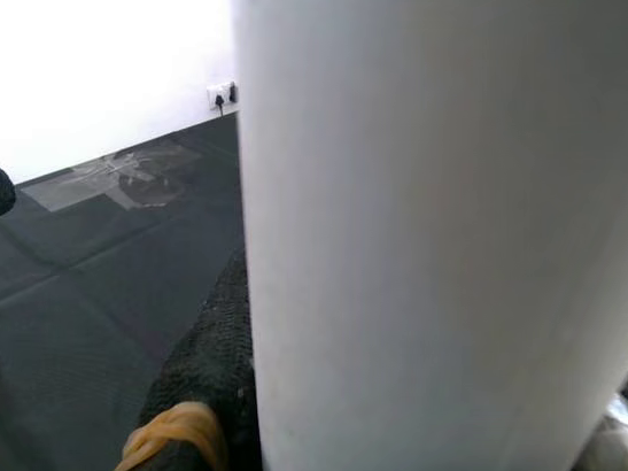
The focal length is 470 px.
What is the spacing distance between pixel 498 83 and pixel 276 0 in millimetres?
24

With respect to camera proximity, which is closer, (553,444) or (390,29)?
(390,29)

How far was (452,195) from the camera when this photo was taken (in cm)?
4.6

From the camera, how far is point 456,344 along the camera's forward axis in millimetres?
54

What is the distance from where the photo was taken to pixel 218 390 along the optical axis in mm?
67

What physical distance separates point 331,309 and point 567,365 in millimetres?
30

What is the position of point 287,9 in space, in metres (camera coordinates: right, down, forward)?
(-0.003, -0.023, 0.047)

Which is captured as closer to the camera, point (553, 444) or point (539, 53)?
point (539, 53)

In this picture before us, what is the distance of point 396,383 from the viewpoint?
58 millimetres

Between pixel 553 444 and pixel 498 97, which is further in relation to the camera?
pixel 553 444

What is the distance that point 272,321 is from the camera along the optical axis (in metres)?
0.064

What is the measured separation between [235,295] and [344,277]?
0.024 meters

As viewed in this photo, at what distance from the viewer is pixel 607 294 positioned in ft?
0.165

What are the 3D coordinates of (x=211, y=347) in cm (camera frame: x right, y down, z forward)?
(-1.4, 1.6, 6.6)

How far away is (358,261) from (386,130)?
0.015 m

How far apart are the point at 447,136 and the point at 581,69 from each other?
14 mm

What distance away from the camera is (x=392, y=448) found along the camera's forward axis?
2.53 inches

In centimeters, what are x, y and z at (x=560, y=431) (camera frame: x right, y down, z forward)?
(3.4, 2.7, 6.2)

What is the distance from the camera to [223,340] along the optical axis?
0.066 m

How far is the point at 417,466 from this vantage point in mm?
65

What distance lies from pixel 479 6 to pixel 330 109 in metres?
0.017
